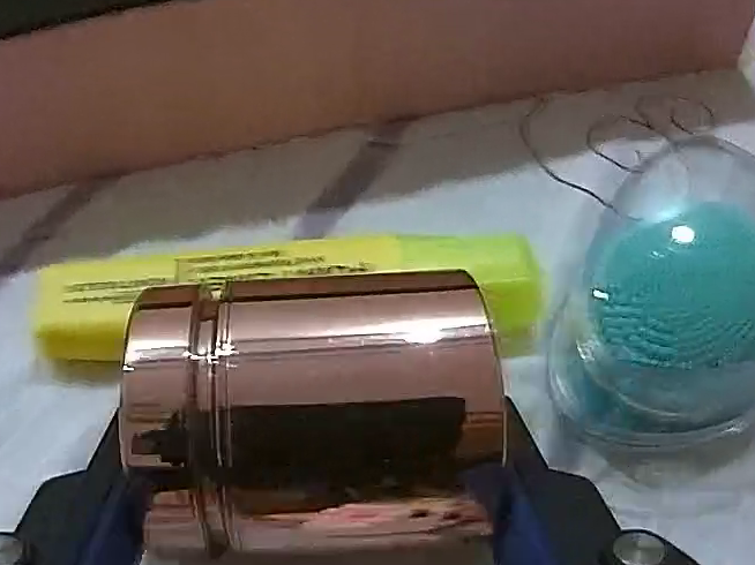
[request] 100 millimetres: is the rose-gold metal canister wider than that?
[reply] No
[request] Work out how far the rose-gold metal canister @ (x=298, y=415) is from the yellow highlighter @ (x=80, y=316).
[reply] About 61 millimetres apart.
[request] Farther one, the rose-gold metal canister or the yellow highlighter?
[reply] The yellow highlighter is more distant.
